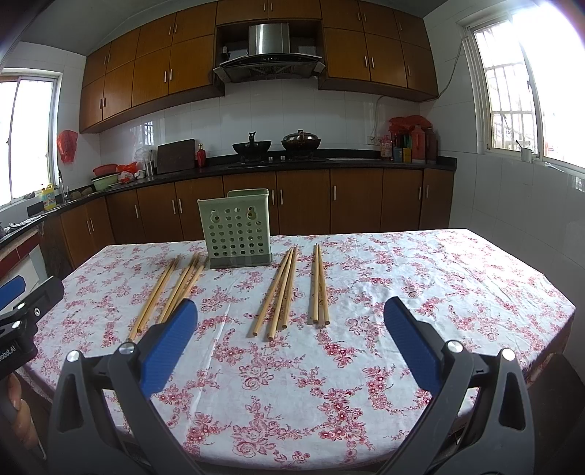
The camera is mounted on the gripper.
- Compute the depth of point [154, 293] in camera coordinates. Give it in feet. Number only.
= 1.1
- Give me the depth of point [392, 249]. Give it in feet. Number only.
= 1.6
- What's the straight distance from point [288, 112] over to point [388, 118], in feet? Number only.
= 3.3
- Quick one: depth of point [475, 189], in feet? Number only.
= 4.3
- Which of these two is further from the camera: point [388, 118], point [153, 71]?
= point [388, 118]
